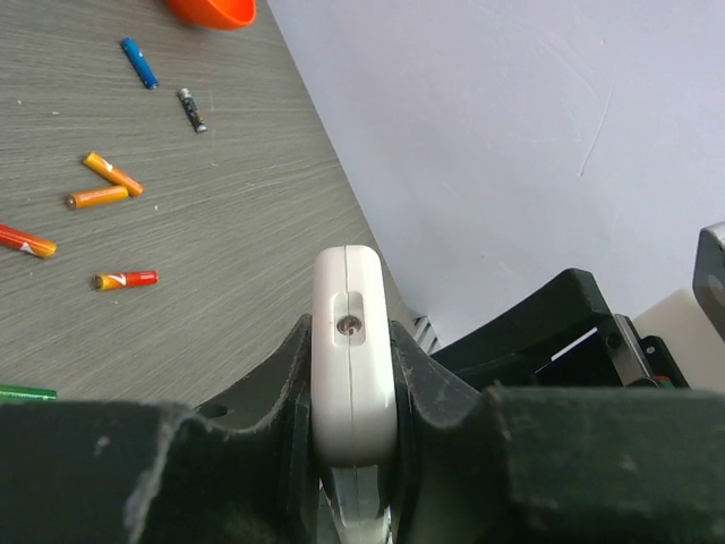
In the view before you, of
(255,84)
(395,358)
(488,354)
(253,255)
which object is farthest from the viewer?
(255,84)

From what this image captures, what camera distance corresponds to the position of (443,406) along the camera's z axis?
7.9 centimetres

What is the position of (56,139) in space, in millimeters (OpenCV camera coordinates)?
(-211, -92, 302)

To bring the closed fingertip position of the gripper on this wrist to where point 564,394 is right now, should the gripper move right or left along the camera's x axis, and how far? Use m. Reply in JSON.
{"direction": "right", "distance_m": 0.019}

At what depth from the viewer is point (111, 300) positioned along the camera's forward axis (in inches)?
11.77

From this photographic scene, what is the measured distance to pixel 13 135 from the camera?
27.8 cm

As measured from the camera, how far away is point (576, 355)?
18.4 cm

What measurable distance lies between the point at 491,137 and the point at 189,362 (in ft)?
1.67

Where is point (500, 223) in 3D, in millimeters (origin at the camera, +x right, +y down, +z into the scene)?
(206, -76, 669)

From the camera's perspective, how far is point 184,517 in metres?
0.04

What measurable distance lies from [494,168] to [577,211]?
13.2 centimetres

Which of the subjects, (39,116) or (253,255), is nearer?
(39,116)

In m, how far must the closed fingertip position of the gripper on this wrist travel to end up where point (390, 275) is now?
0.57

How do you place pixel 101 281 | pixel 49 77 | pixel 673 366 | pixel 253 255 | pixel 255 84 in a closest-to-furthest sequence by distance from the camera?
1. pixel 673 366
2. pixel 101 281
3. pixel 49 77
4. pixel 253 255
5. pixel 255 84

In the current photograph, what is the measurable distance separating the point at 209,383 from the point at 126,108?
0.771ft

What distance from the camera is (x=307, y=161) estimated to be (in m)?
0.60

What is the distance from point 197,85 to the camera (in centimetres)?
45.1

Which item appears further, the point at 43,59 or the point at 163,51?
the point at 163,51

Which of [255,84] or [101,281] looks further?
[255,84]

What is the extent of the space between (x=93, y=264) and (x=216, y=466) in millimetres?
302

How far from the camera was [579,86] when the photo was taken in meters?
0.58

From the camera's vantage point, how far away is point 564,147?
2.008 ft

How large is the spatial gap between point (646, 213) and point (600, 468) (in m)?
0.69

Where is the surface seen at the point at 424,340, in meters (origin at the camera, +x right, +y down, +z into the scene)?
(0.100, 0.109, 0.730)

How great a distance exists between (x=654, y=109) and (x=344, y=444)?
659 mm

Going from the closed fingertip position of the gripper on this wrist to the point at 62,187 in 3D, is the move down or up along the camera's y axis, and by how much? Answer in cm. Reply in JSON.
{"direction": "up", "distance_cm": 7.6}

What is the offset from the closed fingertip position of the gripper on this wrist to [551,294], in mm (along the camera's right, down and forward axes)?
(76, -11, 22)
